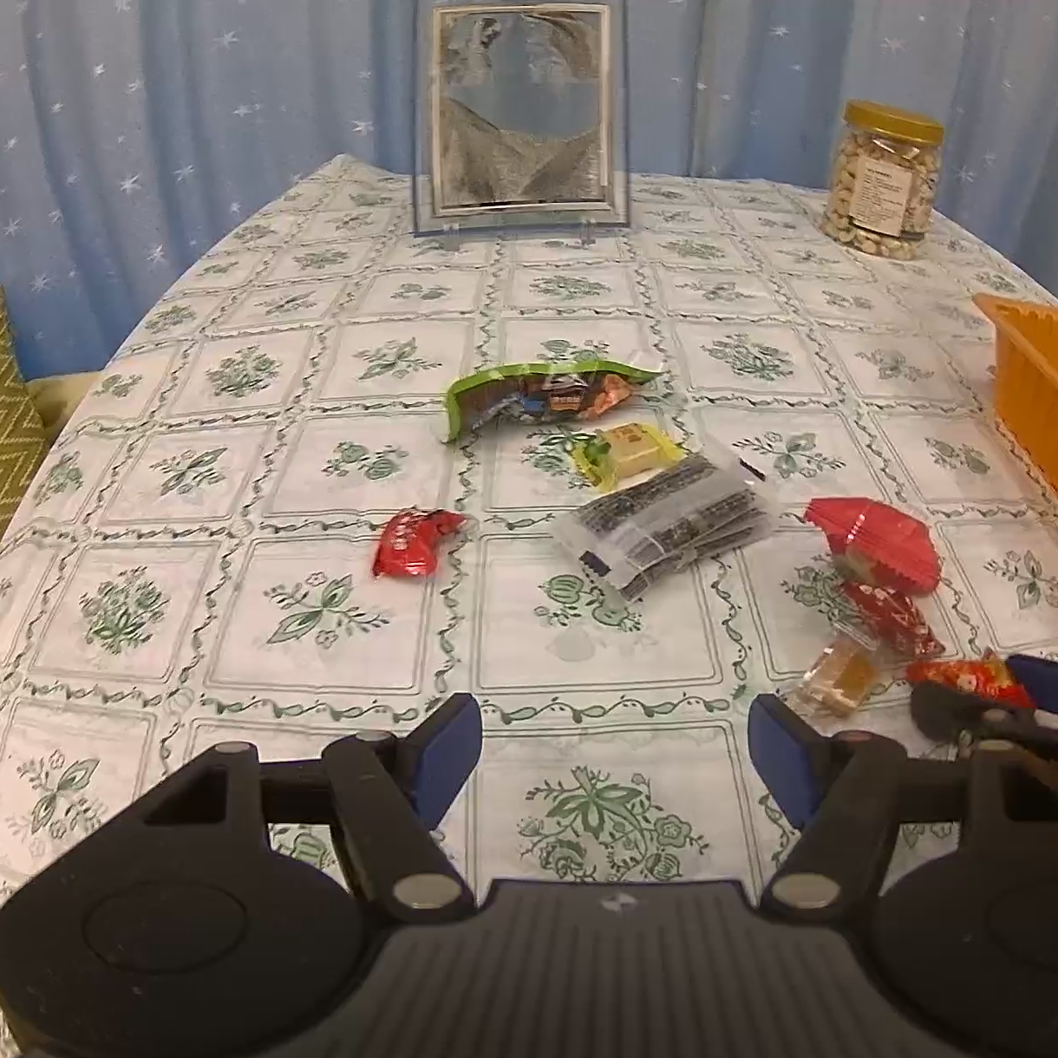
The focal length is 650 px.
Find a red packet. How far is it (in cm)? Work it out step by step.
Position in the image: (409, 538)
Endpoints: (417, 575), (420, 510)
Apparent span = sqrt((420 - 417)^2 + (575 - 510)^2) = 65 px
Physical span: about 2.5 cm
Depth = focal length * physical span / apparent span = 650 * 2.5 / 65 = 25.0 cm
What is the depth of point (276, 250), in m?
0.463
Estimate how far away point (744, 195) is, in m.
0.621
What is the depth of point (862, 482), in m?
0.296
